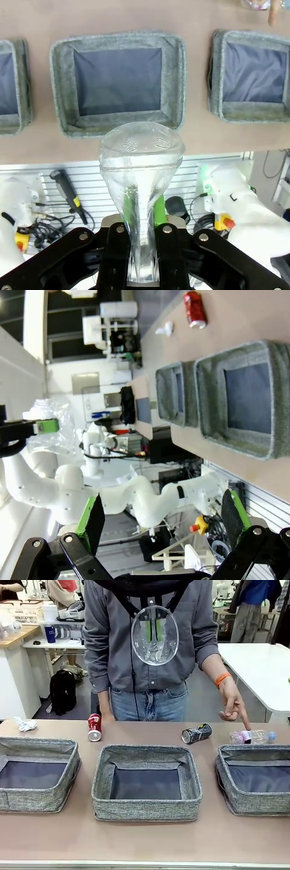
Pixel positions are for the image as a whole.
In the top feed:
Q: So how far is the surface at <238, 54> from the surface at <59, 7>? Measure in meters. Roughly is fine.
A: It comes to 0.46 m.
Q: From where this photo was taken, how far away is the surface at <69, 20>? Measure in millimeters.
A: About 457 mm.
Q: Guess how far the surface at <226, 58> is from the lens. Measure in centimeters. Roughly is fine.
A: About 53 cm from the camera.
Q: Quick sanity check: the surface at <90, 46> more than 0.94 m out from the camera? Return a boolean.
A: False
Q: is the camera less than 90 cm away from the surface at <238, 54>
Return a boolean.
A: True
